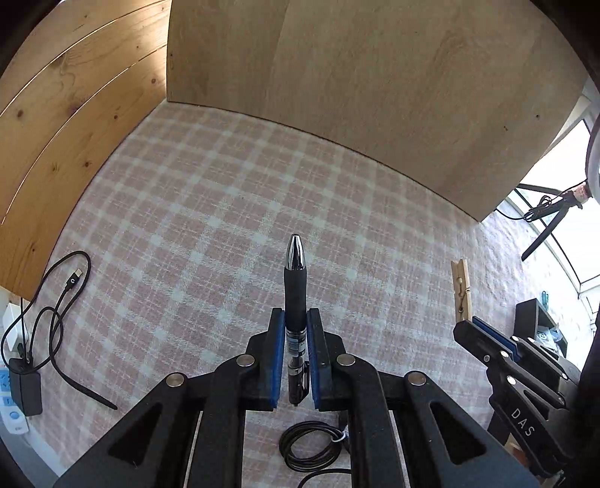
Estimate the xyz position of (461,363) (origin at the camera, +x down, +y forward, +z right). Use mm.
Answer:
(119, 185, 181)

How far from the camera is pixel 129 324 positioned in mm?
147

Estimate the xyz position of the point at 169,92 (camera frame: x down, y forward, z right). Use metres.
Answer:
(-0.225, 0.223, -0.176)

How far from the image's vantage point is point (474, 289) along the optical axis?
0.22 metres

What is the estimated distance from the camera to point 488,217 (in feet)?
0.90

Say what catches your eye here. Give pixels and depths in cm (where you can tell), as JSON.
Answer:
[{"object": "clothespin", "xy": [462, 287]}, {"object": "pink plaid tablecloth", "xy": [210, 210], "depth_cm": 19.3}, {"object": "coiled black cable", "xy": [311, 445]}, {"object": "black pen", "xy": [294, 285], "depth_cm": 10.3}]

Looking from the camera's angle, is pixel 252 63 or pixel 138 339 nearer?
pixel 138 339

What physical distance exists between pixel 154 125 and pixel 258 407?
31.2 centimetres

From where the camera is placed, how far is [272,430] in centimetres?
14.1

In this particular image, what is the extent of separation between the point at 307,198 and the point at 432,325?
178mm

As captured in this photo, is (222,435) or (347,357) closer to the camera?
(222,435)

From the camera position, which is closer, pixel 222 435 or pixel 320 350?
pixel 222 435

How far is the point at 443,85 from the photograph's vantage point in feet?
0.56

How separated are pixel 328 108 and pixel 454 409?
0.31 metres

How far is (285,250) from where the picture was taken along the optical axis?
193mm

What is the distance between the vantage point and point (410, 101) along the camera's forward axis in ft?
0.67

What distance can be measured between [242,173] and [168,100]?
19.0cm

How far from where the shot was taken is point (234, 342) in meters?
0.16
